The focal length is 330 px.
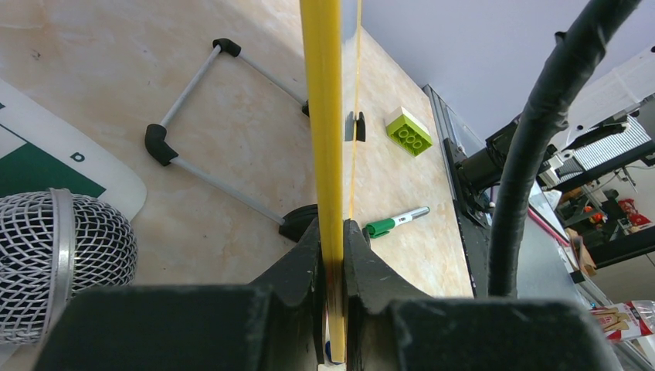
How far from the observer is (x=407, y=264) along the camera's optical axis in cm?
33.0

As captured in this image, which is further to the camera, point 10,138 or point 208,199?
point 208,199

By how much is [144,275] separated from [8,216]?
0.229 ft

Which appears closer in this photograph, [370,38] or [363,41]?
[363,41]

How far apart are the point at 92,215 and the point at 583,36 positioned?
0.142 m

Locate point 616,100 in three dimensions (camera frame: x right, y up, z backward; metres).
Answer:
(0.353, 0.106, -0.411)

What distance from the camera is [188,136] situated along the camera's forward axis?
0.720 feet

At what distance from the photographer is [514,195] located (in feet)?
0.280

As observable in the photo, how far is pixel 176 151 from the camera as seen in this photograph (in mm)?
207

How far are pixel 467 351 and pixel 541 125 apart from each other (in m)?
0.062

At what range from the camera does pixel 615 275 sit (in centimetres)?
388.4

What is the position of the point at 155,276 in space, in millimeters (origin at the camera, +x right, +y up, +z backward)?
(-87, -44, -162)

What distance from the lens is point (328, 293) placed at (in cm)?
10.9

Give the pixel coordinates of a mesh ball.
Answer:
[54,263]

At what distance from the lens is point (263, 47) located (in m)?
0.350

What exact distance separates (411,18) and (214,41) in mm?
553

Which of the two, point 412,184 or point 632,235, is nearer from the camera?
point 412,184

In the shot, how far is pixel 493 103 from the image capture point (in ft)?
2.727
